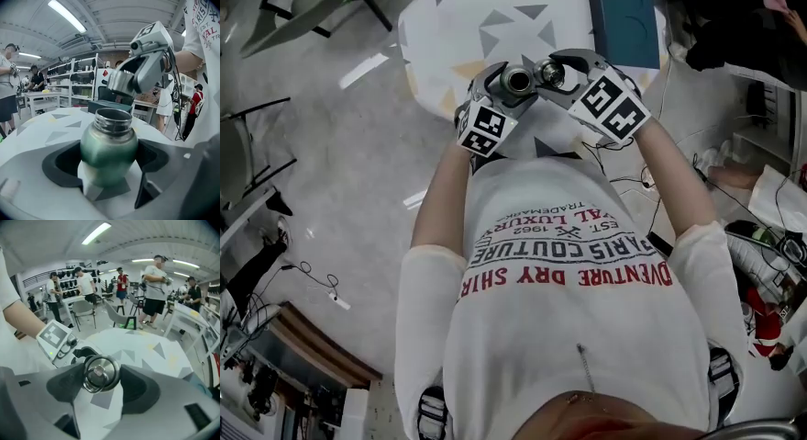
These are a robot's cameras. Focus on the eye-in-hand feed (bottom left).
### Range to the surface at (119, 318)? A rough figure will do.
818 mm

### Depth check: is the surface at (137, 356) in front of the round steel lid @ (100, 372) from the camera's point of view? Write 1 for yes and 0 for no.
0

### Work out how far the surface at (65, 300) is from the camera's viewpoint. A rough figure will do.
1427 mm

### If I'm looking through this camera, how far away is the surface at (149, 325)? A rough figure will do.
1788 mm

